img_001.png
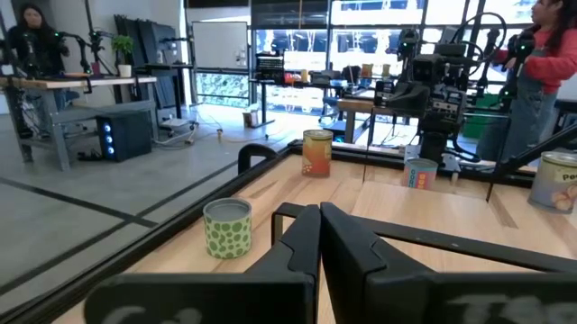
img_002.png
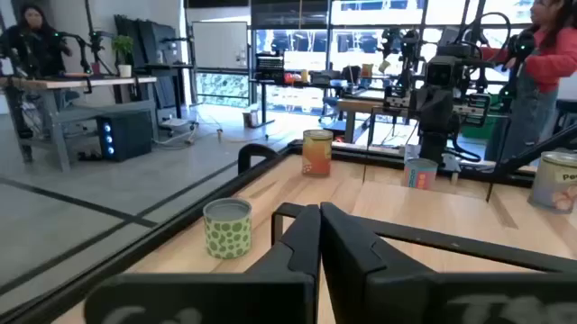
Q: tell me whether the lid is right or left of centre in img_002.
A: right
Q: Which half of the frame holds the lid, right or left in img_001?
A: right
